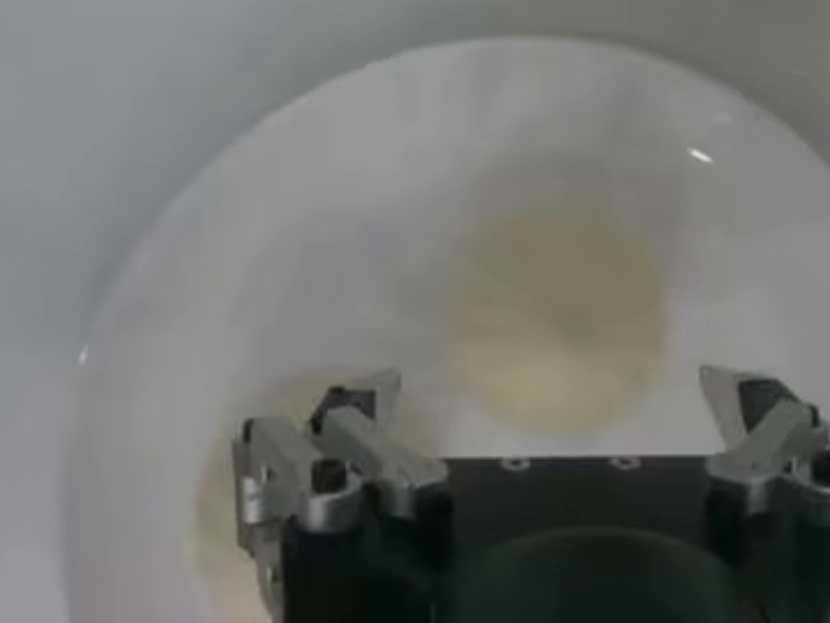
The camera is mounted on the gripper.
Tell me if the bun at x=554, y=314 would slide into a 130 millimetres opening without touching the sides.
Yes.
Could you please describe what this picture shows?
A robot gripper is held over a large, round, whitish dish containing pale, rounded items that look like buns, and the view is rather blurry.
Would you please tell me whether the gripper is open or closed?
The gripper is open.
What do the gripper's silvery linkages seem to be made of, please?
Metal
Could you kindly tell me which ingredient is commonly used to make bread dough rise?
Yeast
